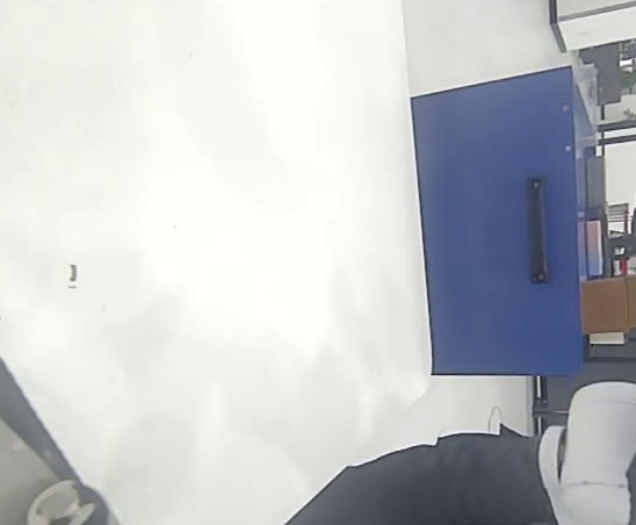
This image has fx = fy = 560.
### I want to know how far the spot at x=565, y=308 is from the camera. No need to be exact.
0.73 metres from the camera.

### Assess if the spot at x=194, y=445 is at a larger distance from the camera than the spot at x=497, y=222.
no

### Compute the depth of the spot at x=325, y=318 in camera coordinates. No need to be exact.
It's 0.50 metres away.

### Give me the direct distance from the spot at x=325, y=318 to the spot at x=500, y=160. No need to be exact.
~0.38 metres

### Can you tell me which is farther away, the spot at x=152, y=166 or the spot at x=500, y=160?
The spot at x=500, y=160 is deeper.

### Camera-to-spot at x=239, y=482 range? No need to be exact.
Maybe 0.38 metres.

